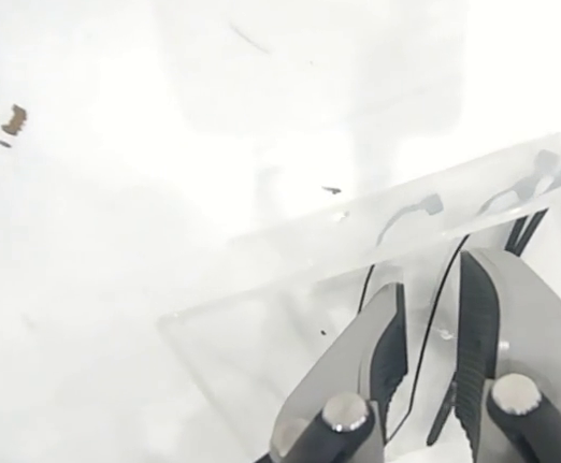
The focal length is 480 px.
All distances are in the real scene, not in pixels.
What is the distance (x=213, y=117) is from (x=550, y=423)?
102mm

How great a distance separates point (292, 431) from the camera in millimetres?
86

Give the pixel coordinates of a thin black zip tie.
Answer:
[419, 365]

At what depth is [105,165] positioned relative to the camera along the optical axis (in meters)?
0.140

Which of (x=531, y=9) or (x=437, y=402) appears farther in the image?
(x=437, y=402)

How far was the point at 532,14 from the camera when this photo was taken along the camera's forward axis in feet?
0.327

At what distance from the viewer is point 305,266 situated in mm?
135

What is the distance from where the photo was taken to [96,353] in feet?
0.532

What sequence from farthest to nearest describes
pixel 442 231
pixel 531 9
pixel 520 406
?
pixel 442 231 → pixel 531 9 → pixel 520 406

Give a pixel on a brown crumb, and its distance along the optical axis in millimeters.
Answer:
[14,119], 142 millimeters

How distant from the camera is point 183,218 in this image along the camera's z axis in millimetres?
140

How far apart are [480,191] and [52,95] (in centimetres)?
10.3

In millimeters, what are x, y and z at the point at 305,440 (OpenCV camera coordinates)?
(5, 36, 81)

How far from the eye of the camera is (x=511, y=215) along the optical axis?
0.109 metres

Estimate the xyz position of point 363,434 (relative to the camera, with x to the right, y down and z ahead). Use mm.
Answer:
(14, 35, 78)

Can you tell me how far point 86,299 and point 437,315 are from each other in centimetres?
9.9

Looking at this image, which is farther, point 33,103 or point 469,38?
point 33,103

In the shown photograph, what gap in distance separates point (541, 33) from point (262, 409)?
0.132 metres

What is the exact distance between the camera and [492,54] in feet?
0.343
